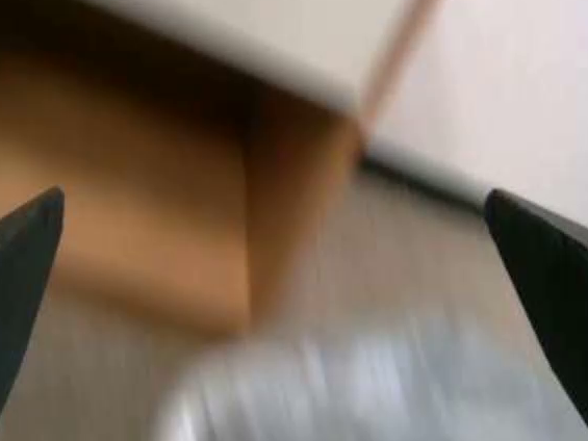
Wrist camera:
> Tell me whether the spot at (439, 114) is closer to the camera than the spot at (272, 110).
no
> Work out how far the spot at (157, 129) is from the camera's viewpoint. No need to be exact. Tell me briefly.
590 millimetres, roughly.
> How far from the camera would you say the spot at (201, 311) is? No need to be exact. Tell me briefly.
The spot at (201, 311) sits about 490 millimetres away.
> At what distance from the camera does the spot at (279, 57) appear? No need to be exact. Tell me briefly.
The depth is 332 millimetres.
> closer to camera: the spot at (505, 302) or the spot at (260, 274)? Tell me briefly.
Looks like the spot at (260, 274).
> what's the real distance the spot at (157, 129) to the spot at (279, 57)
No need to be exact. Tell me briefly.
Roughly 300 millimetres in a straight line.
